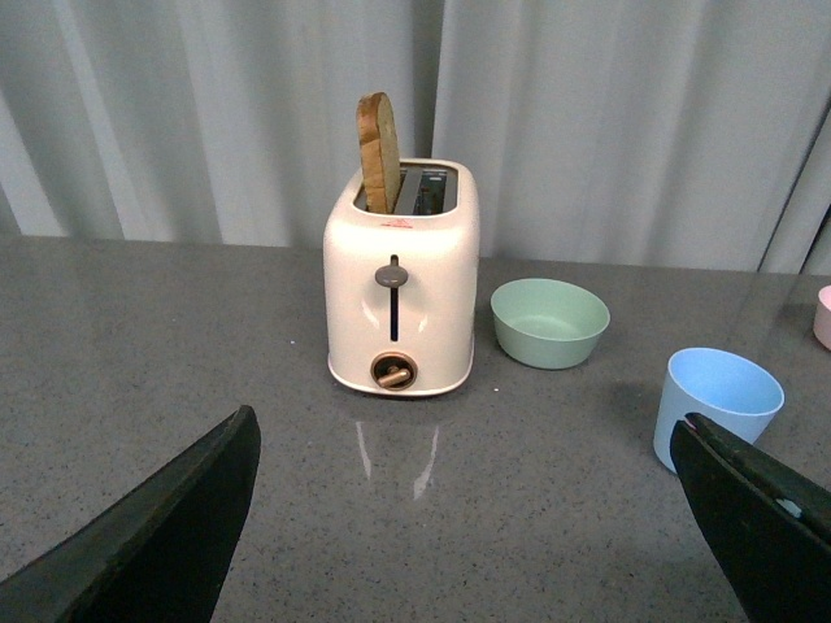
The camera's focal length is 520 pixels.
The distance from the fingertips to the toaster at x=400, y=291 is 30 cm.
